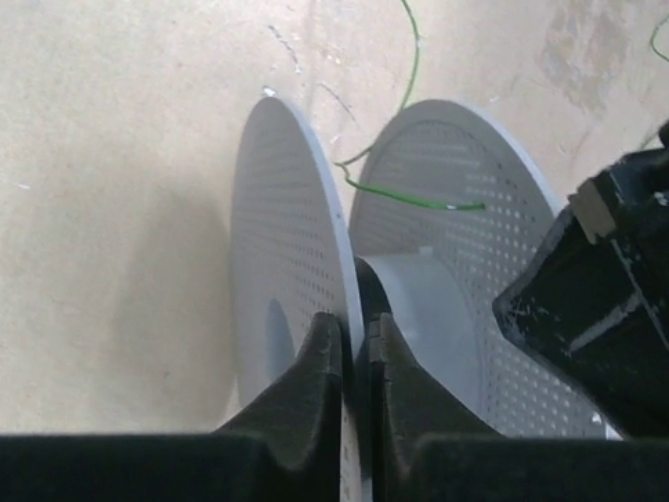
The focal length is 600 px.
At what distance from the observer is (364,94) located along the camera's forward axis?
34.2 cm

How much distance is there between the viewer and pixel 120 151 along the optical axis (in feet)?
0.934

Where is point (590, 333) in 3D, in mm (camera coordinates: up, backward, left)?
(-20, -141, -62)

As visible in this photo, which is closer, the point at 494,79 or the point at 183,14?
the point at 183,14

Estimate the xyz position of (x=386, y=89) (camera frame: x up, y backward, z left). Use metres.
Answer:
(0.093, -0.348, -0.030)

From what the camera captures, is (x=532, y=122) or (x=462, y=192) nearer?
(x=462, y=192)

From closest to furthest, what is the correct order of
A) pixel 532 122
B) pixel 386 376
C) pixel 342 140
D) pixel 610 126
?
1. pixel 386 376
2. pixel 342 140
3. pixel 532 122
4. pixel 610 126

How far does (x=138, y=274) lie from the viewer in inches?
11.62

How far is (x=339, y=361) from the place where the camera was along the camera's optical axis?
0.107 meters

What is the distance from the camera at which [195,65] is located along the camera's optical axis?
296 millimetres

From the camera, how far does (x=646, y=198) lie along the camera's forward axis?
9.0 centimetres

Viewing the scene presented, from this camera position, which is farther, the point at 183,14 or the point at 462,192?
the point at 183,14

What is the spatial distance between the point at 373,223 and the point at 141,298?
0.125 meters

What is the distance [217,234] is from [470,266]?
15.2 centimetres

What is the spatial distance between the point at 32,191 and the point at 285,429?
0.234 metres

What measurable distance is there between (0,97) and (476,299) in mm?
213

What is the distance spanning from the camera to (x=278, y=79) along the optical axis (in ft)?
1.038

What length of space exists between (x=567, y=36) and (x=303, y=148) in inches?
13.08

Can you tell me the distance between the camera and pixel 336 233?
0.136 m

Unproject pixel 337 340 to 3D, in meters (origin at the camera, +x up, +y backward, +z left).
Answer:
(-0.018, -0.121, -0.001)

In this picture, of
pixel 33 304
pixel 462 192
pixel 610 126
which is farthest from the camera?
pixel 610 126

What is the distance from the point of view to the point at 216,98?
0.302 m

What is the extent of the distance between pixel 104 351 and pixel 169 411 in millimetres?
46
